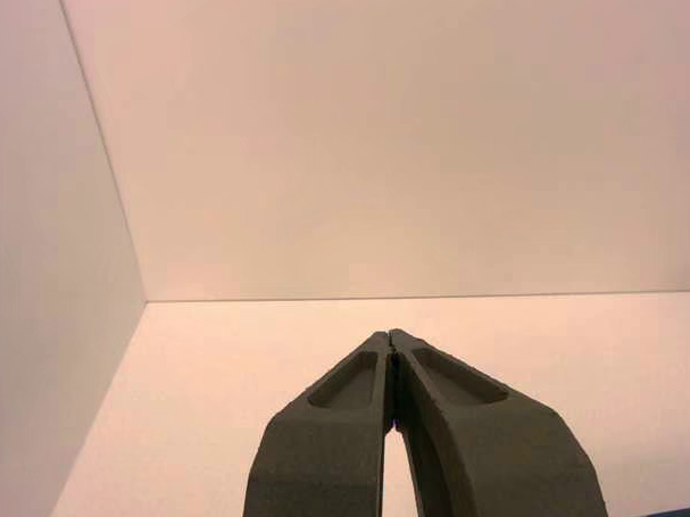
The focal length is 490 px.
Which is nearer to us in this shot, the surface at column 321, row 255 or the surface at column 346, row 491?
A) the surface at column 346, row 491 B) the surface at column 321, row 255
=> A)
Taking the surface at column 481, row 488 as the reference, how far behind it is the surface at column 422, row 105 in depth?
A) 28.5cm B) 48.8cm C) 83.7cm D) 143.5cm
=> B)
Is distance camera to the surface at column 221, row 390 smaller than 30cm?
A) Yes B) No
=> B)
What distance separates the surface at column 422, row 105 from the surface at column 249, row 434?
A) 19.7cm B) 41.3cm C) 180.4cm D) 86.3cm
=> B)
Can you tell how far the surface at column 249, row 434 is from the camera?
A) 53.3cm B) 211.7cm C) 106.3cm D) 26.8cm
=> A)
Depth estimate for the surface at column 600, row 28, please.
A) 27.4cm B) 51.7cm
=> B)
How far is the surface at column 481, row 488 from the surface at column 600, row 28?
A) 58.5cm B) 41.5cm
=> A)
